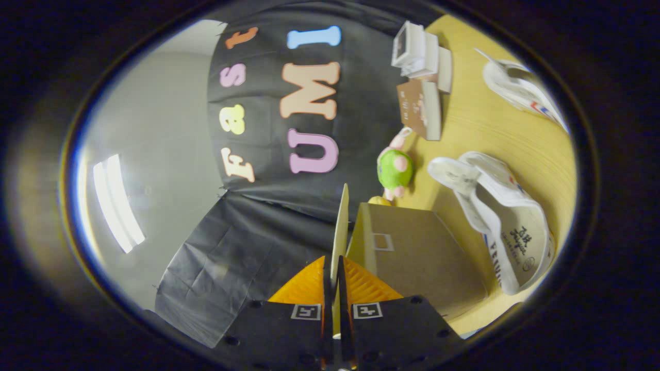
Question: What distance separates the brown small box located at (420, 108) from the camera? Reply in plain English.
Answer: Measured from the camera, the brown small box located at (420, 108) is 331 mm away.

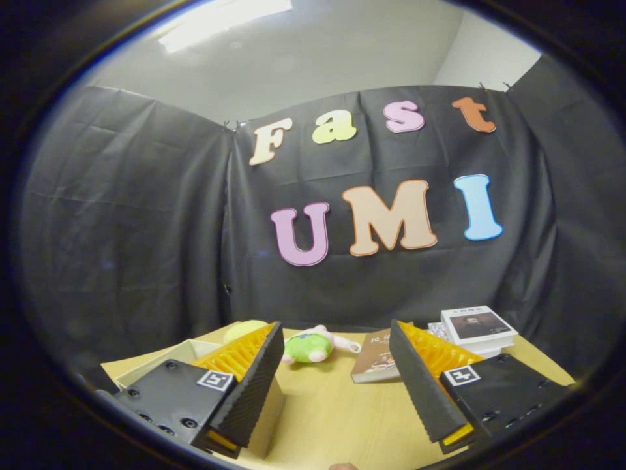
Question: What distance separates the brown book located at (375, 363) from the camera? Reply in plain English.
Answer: Measured from the camera, the brown book located at (375, 363) is 405 mm away.

